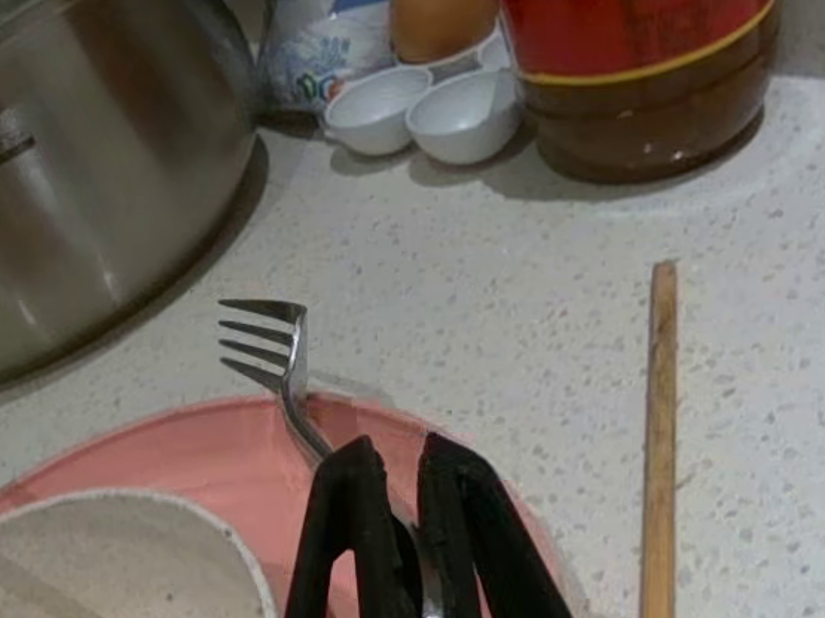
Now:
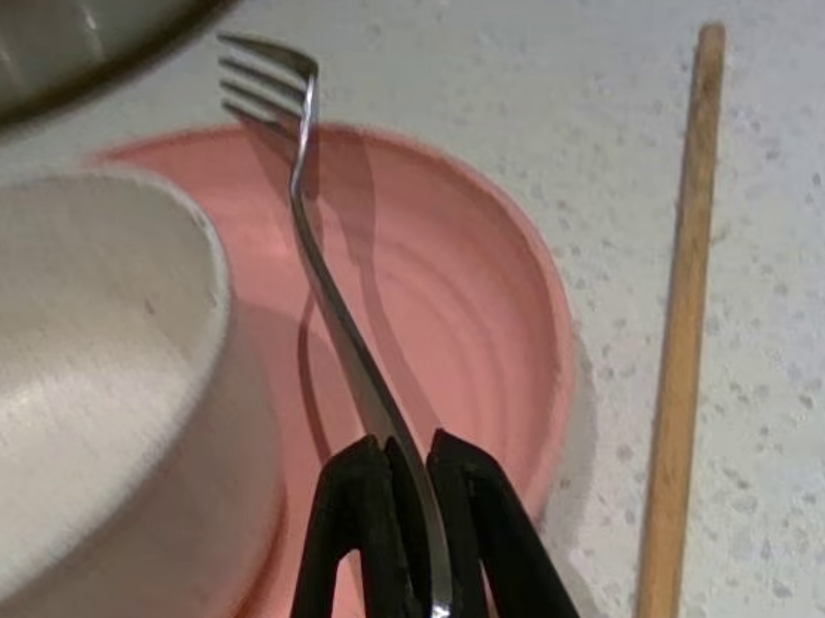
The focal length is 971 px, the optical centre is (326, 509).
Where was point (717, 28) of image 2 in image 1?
[668, 266]
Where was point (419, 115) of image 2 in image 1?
[402, 357]
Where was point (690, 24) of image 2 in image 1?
[644, 259]
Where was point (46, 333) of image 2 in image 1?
[66, 617]
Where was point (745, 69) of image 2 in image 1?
[697, 303]
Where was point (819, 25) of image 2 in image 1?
[762, 257]
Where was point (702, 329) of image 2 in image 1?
[675, 579]
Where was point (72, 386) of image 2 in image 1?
out of view
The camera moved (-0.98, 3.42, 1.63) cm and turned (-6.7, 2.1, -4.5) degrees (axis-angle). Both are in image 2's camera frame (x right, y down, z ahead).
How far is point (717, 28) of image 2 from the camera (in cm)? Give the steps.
Same point in image 1: (668, 266)
Lens distortion: small
With the camera's turn undone = (668, 266) rotated by (6.7, -2.1, 4.5) degrees = (663, 173)
Parallax in y = 173 - 28 = 145 px
Pixels from centre = 173 - 509 = -336 px
Depth = (focal length * move down - pixels from centre * move ahead) / parallax = (971 * 3.42 - (-336) * 1.63) / 145 = (3320.82 - (-547.68)) / 145 = 3868.5 / 145 = 26.7 cm
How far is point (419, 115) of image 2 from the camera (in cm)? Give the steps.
Same point in image 1: (402, 357)
Lens distortion: small
With the camera's turn undone = (402, 357) rotated by (6.7, -2.1, 4.5) degrees = (384, 244)
Parallax in y = 244 - 115 = 129 px
Pixels from centre = 244 - 509 = -265 px
Depth = (focal length * move down - pixels from centre * move ahead) / parallax = (971 * 3.42 - (-265) * 1.63) / 129 = (3320.82 - (-431.95)) / 129 = 3752.77 / 129 = 29.1 cm
